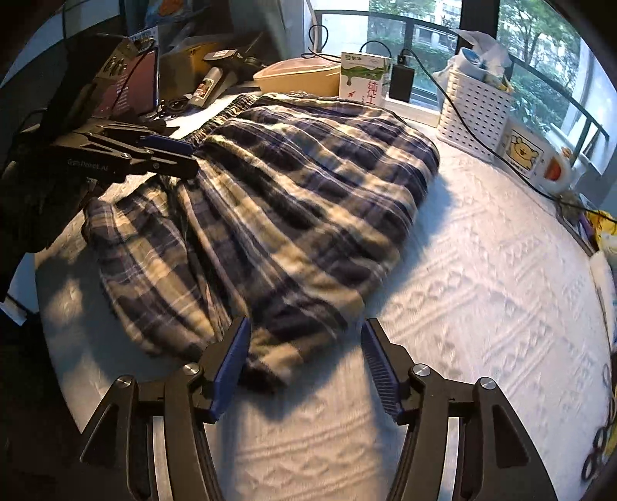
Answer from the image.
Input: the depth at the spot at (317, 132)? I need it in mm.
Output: 181 millimeters
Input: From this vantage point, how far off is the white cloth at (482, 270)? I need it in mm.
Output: 144 millimeters
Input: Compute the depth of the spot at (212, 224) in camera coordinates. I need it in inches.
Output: 5.9 inches
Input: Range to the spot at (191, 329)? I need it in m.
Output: 0.114 meters
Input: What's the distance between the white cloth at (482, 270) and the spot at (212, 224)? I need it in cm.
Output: 20.0 centimeters
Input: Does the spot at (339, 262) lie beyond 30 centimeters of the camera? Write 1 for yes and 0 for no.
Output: 0
